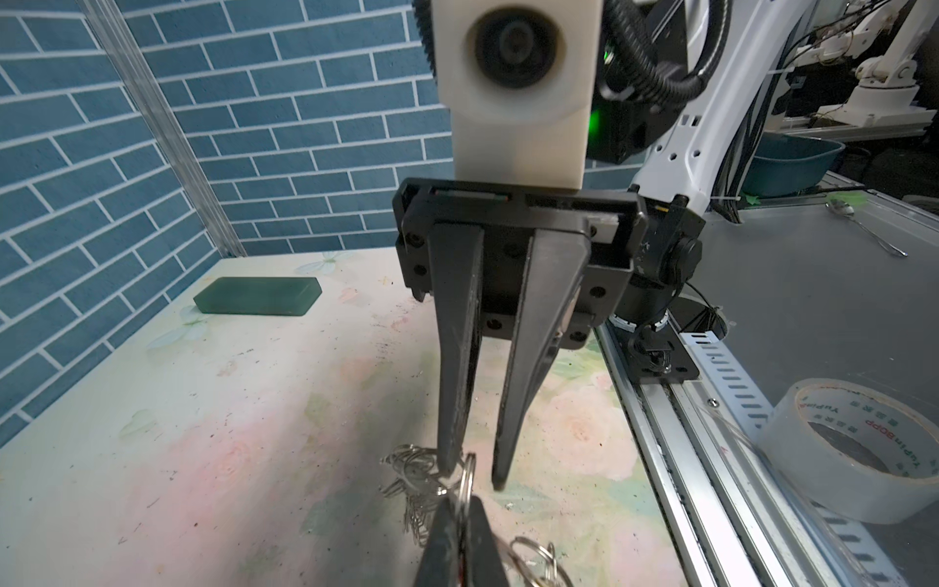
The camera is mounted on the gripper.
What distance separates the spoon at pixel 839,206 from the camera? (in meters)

0.575 m.

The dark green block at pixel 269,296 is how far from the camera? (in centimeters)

52.3 cm.

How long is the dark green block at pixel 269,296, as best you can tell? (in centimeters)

20.8 cm.

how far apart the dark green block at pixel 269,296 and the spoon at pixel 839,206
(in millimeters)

979 mm.

